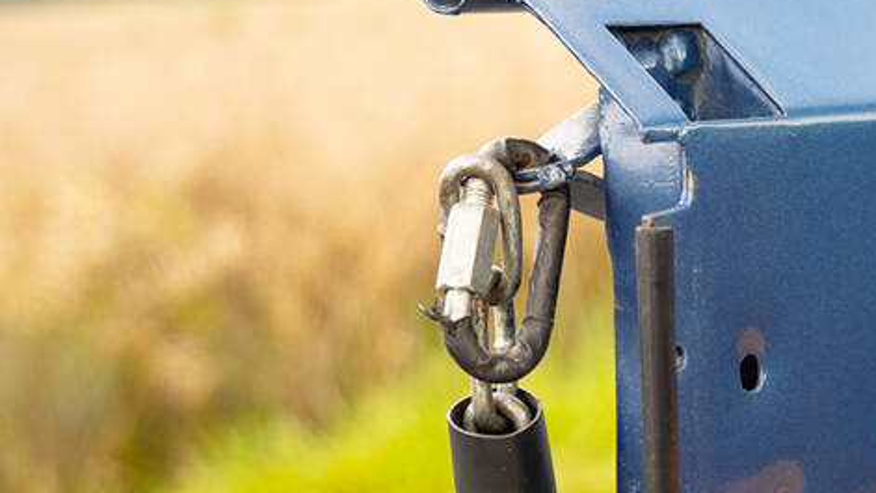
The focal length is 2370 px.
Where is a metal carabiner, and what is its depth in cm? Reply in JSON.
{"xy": [504, 278], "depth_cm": 56.7}
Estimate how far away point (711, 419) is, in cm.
55.4
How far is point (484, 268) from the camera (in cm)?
56.0
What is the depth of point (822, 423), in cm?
56.9
